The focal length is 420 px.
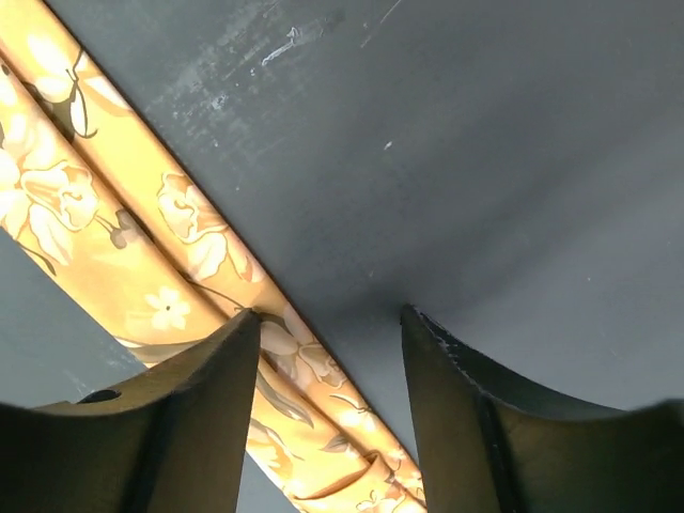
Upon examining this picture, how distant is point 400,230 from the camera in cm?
13.7

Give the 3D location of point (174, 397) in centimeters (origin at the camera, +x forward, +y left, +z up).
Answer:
(7.4, 3.0, -2.4)

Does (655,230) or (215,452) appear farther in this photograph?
(655,230)

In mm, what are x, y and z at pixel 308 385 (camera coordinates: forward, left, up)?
(163, 13, -49)

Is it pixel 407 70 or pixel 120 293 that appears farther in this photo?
pixel 120 293

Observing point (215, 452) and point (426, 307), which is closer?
point (215, 452)

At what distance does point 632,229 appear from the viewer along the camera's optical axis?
137mm

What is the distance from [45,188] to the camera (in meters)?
0.130

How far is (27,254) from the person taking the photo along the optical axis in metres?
0.141

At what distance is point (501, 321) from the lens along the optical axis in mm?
151

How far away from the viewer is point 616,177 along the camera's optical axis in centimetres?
13.0

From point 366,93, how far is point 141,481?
0.107m

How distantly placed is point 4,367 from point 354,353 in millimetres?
135

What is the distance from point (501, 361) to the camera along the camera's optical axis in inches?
6.24

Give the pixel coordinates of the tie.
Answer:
(160, 246)

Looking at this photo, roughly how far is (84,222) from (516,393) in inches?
5.30

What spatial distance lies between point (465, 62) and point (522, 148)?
3.1 cm

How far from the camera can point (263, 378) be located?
6.33 inches
